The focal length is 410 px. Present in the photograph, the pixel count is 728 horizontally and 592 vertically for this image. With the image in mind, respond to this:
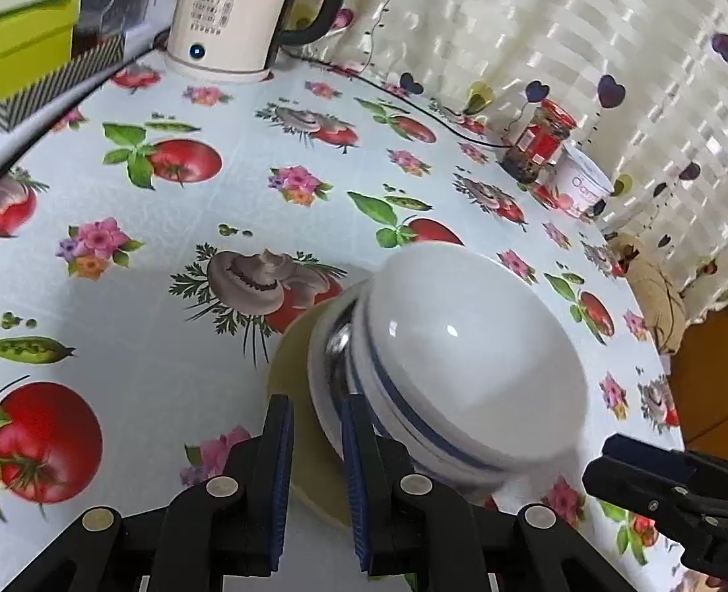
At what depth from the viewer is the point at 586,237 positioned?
0.592m

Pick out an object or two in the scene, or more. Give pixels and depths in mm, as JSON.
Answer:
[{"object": "olive plates", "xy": [316, 482], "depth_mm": 169}, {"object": "white kettle", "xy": [230, 16], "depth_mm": 357}]

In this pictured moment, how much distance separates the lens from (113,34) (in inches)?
14.22

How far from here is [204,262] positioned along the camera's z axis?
0.837 ft

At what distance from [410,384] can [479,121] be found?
67.5cm

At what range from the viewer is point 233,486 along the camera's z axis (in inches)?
2.90

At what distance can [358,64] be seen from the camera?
1.940ft

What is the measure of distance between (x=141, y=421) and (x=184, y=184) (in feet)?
0.632

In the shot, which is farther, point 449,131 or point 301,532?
point 449,131

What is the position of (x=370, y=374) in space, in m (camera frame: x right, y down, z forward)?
(0.003, 0.027, 0.138)

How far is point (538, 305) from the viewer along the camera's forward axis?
7.69 inches

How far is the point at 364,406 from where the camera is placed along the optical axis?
11.1 centimetres

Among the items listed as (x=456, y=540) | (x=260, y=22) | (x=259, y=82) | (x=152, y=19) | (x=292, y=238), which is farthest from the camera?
(x=152, y=19)

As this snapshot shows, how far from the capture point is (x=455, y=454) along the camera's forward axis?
12.6 centimetres

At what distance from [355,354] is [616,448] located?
6.52 inches

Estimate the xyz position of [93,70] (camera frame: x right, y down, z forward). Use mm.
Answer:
(-303, -268, 339)

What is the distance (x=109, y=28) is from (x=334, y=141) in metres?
0.390

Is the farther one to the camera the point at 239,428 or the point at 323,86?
the point at 323,86
